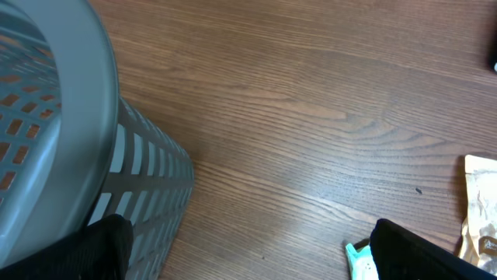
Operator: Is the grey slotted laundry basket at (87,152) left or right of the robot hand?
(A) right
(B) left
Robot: B
